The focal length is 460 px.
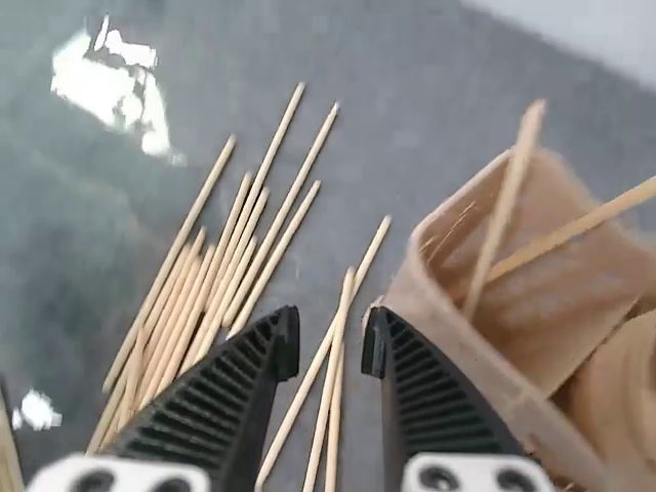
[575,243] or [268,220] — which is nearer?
[575,243]

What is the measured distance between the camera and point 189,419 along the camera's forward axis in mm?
87

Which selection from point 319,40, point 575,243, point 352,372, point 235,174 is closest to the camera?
point 575,243

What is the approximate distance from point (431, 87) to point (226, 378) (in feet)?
1.123

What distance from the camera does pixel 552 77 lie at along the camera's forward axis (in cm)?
39.9

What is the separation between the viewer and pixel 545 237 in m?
0.202

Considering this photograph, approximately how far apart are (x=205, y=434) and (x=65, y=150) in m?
0.332

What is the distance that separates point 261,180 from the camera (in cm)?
34.1

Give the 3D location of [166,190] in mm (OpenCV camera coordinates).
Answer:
(-124, -41, 336)

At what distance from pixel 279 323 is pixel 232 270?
0.663ft

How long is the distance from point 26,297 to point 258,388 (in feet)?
0.909

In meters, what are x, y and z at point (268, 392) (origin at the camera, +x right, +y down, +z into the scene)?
(-0.016, 0.034, 0.108)

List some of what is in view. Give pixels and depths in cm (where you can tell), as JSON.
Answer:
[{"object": "basket", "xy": [554, 328]}, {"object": "loose sticks", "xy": [206, 288], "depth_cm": 31.0}]

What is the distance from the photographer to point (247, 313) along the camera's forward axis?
306mm

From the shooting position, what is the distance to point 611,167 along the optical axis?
1.206ft

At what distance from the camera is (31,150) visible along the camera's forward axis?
1.125 feet

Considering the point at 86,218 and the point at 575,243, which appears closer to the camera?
the point at 575,243

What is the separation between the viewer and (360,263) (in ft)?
1.060
